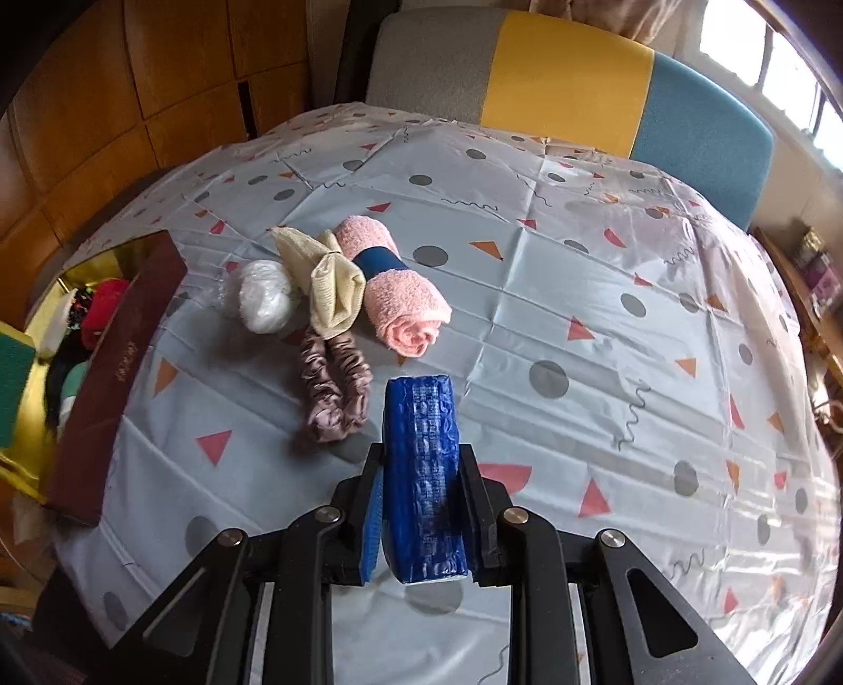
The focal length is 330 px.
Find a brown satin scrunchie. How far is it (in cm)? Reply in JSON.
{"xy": [337, 414], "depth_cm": 17.1}
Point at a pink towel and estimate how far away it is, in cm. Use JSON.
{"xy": [405, 307], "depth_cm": 19.1}
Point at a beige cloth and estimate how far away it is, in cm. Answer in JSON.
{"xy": [320, 270], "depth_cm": 18.2}
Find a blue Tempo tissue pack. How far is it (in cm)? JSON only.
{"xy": [422, 491], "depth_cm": 9.6}
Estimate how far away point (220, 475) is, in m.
0.163
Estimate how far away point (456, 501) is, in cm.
9.5
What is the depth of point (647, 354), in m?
0.229
